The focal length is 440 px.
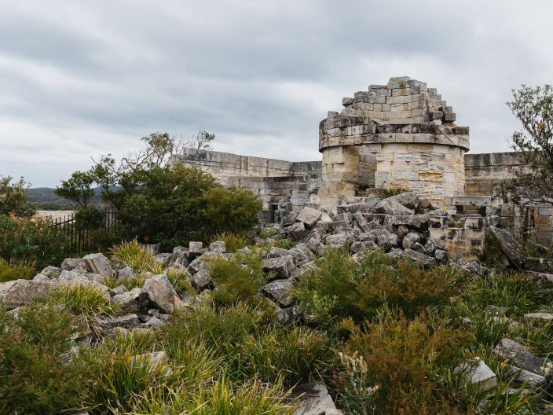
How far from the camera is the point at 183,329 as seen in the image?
199 inches

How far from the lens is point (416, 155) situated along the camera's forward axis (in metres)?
13.0

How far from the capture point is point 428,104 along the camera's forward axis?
1423 cm

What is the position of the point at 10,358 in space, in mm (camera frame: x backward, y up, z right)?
(-3524, -1193, -2109)

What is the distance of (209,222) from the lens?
37.8ft

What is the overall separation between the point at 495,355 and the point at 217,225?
7711 millimetres

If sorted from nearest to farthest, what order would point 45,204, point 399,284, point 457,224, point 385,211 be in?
point 399,284, point 457,224, point 385,211, point 45,204

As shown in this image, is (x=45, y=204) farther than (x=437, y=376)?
Yes

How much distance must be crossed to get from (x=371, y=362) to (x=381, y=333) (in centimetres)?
68

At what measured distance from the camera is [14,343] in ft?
11.6

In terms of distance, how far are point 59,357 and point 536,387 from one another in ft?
14.3

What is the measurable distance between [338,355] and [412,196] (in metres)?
7.51

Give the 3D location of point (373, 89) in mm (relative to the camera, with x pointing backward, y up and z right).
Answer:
(-15078, 4009, 3289)

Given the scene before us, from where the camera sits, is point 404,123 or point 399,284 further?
point 404,123

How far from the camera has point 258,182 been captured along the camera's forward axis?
17519mm

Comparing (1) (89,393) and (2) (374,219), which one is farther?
(2) (374,219)

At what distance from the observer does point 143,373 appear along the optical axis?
3.96 meters

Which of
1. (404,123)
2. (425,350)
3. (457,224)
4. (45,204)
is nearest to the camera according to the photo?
(425,350)

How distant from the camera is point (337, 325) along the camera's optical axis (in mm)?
5125

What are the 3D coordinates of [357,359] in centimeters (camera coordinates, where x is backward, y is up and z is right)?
(-348, -118, 63)

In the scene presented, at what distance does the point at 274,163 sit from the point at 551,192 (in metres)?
13.2

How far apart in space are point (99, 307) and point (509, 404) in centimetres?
474

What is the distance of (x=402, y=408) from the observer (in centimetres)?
332
